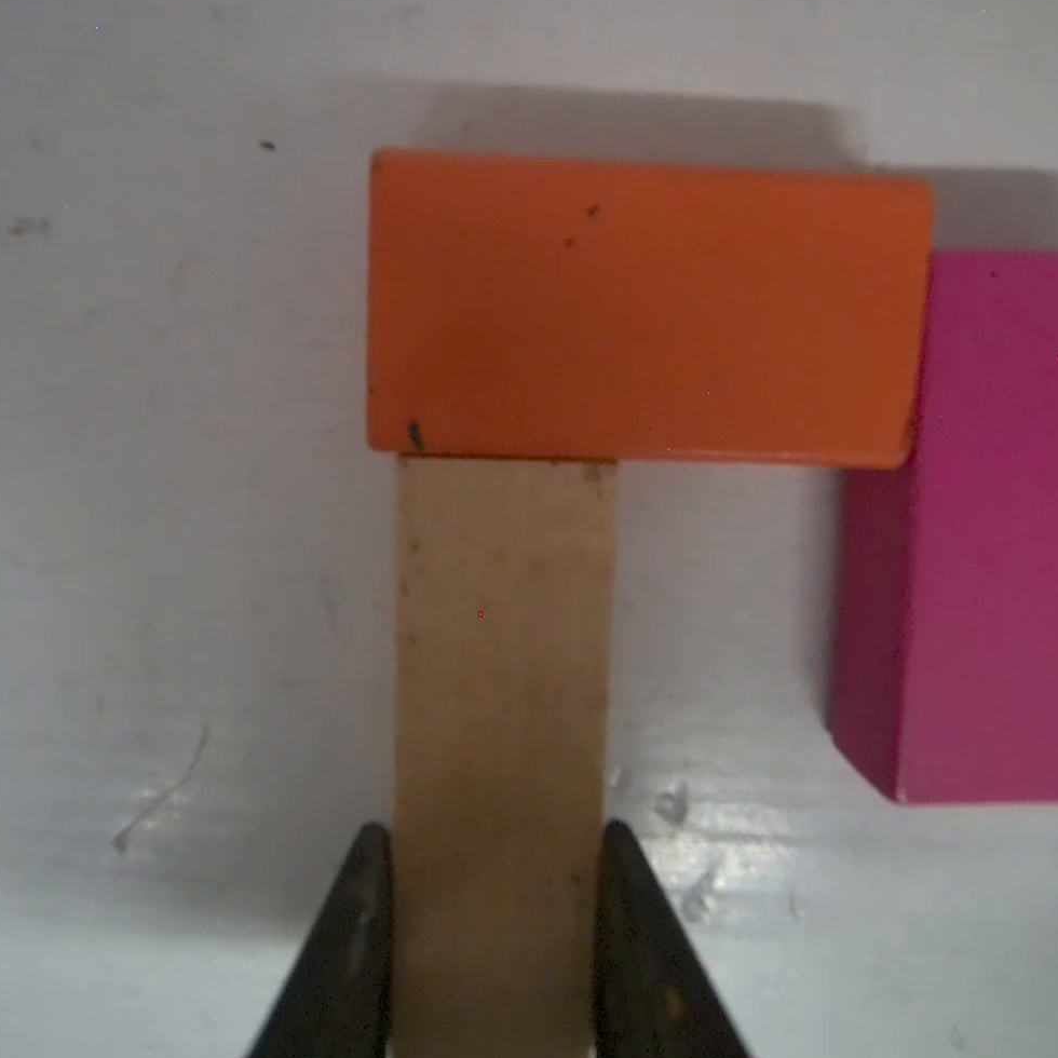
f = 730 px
the orange block @ [605, 308] longest visible dimension (cm) ... 5.9
